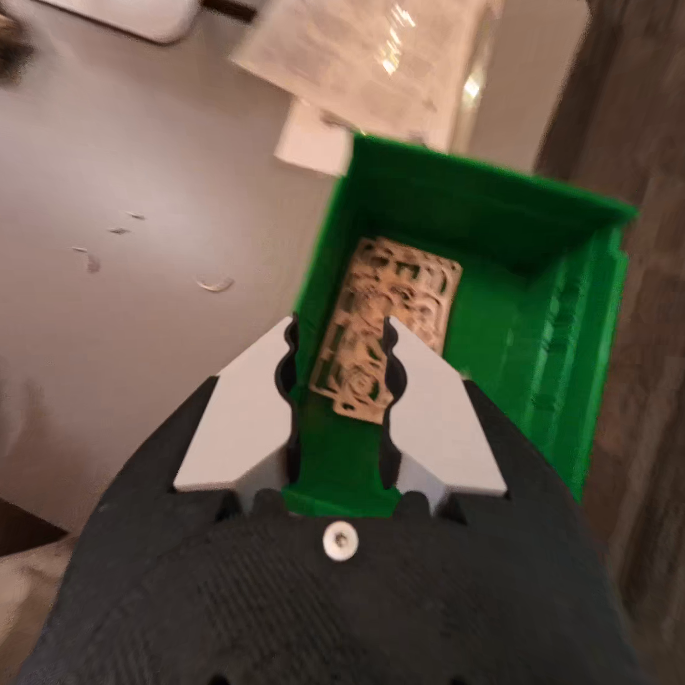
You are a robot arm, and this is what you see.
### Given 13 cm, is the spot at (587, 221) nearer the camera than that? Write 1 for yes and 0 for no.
0

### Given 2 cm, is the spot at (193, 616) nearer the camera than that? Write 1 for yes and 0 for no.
0

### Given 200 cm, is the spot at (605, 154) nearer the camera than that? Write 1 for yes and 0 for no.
1

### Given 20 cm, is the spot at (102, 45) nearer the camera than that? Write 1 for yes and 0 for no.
0

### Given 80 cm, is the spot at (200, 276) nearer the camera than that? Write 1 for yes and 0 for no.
1

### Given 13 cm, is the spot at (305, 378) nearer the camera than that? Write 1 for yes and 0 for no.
0

